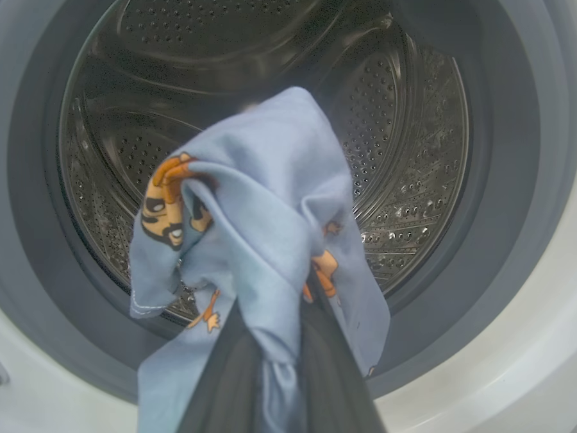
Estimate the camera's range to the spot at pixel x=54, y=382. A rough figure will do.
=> I'd say 19 centimeters.
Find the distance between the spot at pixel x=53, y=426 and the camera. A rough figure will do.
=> I'd estimate 20 centimeters.
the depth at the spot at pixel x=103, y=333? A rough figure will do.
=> Somewhere near 21 centimeters.
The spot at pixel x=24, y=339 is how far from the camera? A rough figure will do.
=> Close to 17 centimeters.
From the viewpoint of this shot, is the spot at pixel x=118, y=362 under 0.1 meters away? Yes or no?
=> no
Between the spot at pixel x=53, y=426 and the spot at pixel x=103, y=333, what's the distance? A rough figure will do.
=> My estimate is 7 centimeters.
